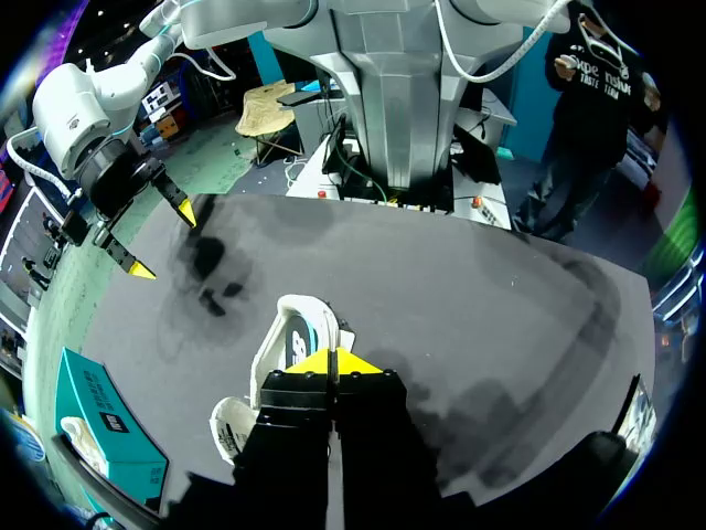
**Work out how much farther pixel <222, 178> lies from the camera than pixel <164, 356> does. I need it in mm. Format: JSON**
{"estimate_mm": 1698}

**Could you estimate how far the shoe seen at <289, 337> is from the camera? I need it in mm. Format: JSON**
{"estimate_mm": 260}

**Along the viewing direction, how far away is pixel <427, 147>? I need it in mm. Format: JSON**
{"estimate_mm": 628}

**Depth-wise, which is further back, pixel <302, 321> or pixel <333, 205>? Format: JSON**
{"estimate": "pixel <333, 205>"}

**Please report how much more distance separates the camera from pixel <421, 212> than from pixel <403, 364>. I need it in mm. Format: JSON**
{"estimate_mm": 139}

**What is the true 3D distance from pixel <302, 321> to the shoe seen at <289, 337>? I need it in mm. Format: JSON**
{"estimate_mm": 32}

